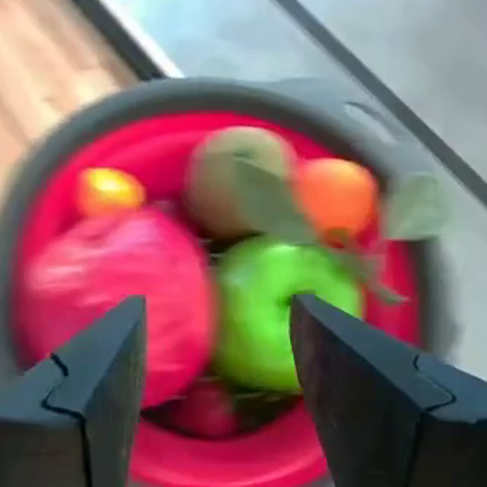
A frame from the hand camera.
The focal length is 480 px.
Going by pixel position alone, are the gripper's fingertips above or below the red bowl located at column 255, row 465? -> above
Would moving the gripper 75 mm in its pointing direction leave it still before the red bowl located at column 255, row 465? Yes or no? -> no
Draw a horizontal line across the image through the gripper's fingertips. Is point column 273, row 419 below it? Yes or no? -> yes
